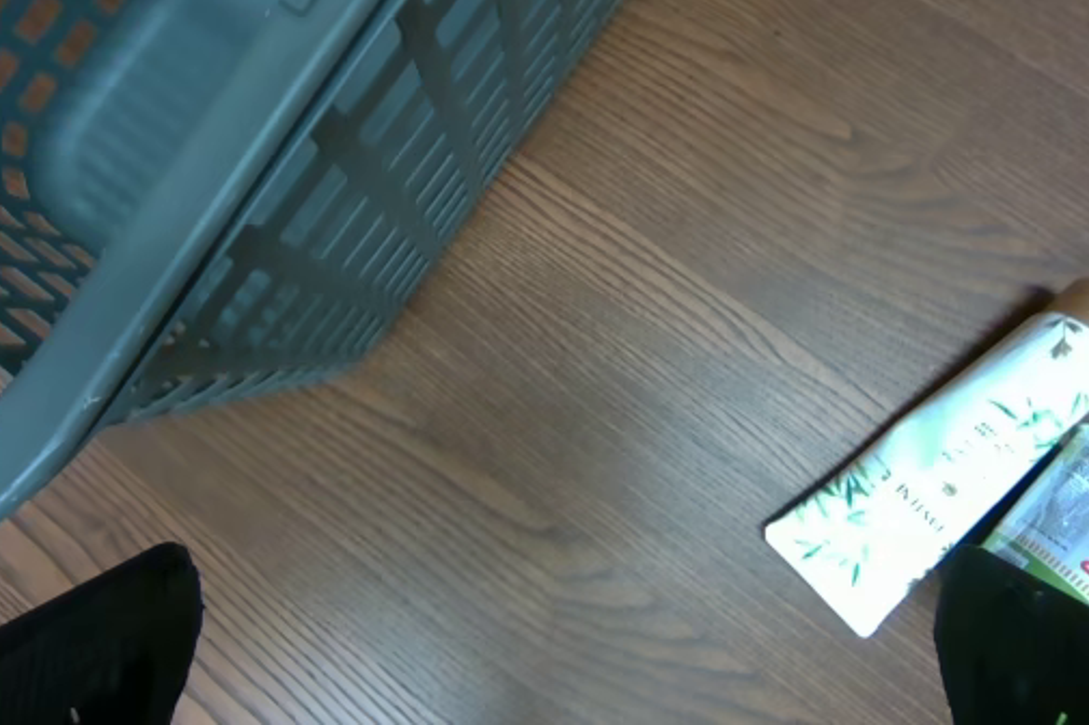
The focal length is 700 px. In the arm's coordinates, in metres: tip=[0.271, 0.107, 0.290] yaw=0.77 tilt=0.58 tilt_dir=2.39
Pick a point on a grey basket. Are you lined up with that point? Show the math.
Grey basket: at (139, 76)
Going straight down, the gripper lands at: (570, 463)
Offset right in the image ≈ -0.253 m
Offset up in the image ≈ 0.219 m
Image right, in the arm's axes = (cos(yaw), sin(yaw)) = (cos(0.77), sin(0.77)) = (0.718, 0.696)
Image up, in the arm's axes = (-sin(yaw), cos(yaw)) = (-0.696, 0.718)
Move = offset right × image right + offset up × image up = -0.253 × (0.718, 0.696) + 0.219 × (-0.696, 0.718) = (-0.334, -0.019) m
Goal = tip + move = (0.271, 0.107) + (-0.334, -0.019) = (-0.063, 0.088) m
Distance to move = √((-0.334)² + (-0.019)²) = 0.335 m
Lined up (within 0.02 m)? 0.335 ≥ 0.02, so no
